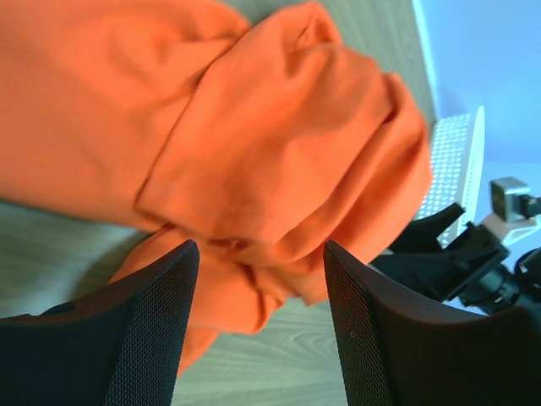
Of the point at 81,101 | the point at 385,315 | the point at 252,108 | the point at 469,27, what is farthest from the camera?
the point at 469,27

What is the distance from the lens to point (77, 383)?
0.207ft

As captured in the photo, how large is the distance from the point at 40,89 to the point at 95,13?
1.59 inches

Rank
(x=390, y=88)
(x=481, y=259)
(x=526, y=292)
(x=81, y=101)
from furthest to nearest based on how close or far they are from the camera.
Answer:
1. (x=526, y=292)
2. (x=481, y=259)
3. (x=390, y=88)
4. (x=81, y=101)

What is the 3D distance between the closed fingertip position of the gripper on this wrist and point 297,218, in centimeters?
4.0

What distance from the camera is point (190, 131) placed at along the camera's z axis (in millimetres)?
166

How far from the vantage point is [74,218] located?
0.14 m

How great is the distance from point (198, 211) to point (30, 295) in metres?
0.08

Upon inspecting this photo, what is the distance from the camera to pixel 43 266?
13.6cm

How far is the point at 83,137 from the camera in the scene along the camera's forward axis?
0.13 metres

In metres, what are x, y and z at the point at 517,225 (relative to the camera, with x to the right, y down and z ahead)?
(0.269, 0.019, 0.359)

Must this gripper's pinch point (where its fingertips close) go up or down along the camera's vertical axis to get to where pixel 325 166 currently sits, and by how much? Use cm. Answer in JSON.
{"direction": "up", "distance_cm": 3.9}

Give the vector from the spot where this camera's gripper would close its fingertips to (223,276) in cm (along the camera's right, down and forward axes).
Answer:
(-2.5, 2.7, 6.0)

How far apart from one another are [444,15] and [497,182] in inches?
13.90

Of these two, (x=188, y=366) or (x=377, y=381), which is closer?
(x=377, y=381)

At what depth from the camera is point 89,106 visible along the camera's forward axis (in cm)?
13.4

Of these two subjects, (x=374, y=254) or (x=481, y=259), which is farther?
(x=481, y=259)

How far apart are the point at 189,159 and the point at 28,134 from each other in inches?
2.61

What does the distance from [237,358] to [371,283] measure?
188 millimetres

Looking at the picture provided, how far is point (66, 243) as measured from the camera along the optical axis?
0.14 m

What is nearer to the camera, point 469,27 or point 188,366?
point 188,366

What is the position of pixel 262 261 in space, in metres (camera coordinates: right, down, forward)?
(-0.006, 0.031, 0.191)

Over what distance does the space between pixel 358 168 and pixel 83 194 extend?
5.56 inches

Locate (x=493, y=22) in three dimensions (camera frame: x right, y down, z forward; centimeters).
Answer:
(36.4, -30.6, 54.1)

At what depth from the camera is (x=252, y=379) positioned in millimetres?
265

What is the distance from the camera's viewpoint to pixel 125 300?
0.268ft

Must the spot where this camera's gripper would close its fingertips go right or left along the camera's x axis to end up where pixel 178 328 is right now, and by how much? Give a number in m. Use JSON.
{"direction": "left", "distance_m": 0.029}
